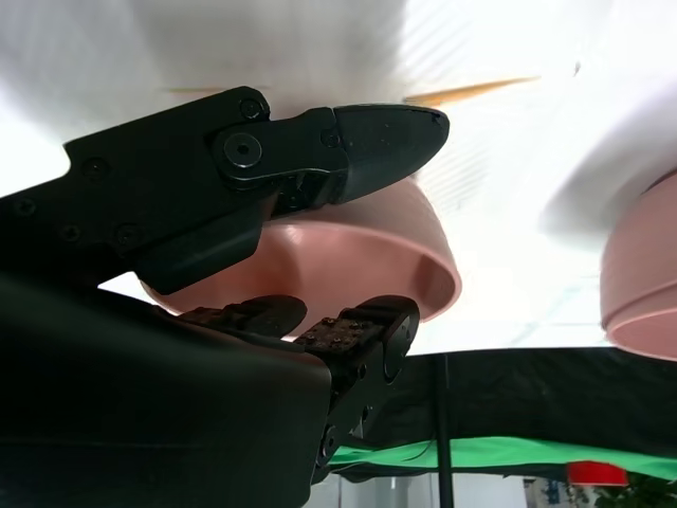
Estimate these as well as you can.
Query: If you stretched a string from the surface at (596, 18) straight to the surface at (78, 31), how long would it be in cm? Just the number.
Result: 15
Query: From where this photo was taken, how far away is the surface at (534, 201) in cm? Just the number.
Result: 21
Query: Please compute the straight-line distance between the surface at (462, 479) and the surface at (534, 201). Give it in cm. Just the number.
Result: 192
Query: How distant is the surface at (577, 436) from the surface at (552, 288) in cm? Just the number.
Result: 61
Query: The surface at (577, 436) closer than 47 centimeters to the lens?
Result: Nope
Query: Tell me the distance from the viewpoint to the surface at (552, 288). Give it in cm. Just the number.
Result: 32
